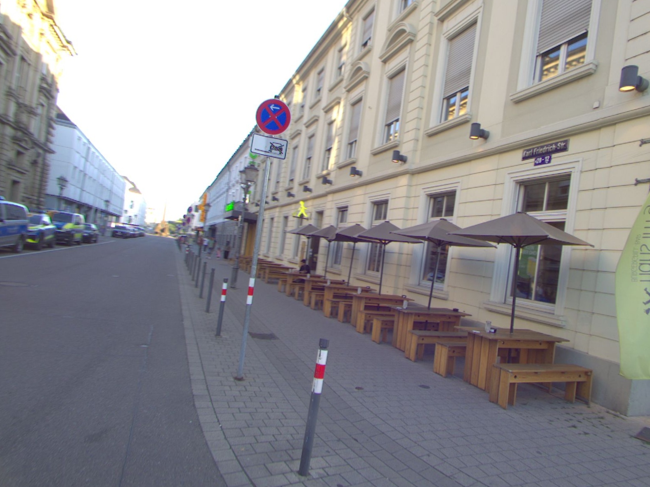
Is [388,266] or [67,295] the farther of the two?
[388,266]

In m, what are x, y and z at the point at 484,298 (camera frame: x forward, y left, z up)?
(7.79, -3.12, -1.04)

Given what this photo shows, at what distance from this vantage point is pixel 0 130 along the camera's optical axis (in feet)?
97.7

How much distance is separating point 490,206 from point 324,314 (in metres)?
5.28

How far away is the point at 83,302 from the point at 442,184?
7.96 meters

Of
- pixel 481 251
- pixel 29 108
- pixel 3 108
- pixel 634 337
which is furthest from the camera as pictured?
pixel 29 108

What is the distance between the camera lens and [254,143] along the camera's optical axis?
15.5 ft

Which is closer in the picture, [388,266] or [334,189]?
[388,266]

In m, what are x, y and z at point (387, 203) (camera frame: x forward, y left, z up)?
(12.25, -1.90, 1.16)

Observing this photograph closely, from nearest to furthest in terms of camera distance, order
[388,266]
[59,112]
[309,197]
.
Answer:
1. [388,266]
2. [309,197]
3. [59,112]

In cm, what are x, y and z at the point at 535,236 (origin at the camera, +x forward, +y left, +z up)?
(494, -264, 9)

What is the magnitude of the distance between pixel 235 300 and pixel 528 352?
8254 mm

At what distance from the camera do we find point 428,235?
693 cm

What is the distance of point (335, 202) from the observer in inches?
624

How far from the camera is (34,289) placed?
341 inches

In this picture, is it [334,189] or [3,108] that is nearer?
[334,189]

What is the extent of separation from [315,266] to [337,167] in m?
4.75

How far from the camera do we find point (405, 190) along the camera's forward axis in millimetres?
10927

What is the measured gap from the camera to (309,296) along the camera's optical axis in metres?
12.3

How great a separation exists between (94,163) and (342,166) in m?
57.0

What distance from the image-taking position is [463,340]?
715 cm

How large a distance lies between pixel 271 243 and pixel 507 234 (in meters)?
20.7

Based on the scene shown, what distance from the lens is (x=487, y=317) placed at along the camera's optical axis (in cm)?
765
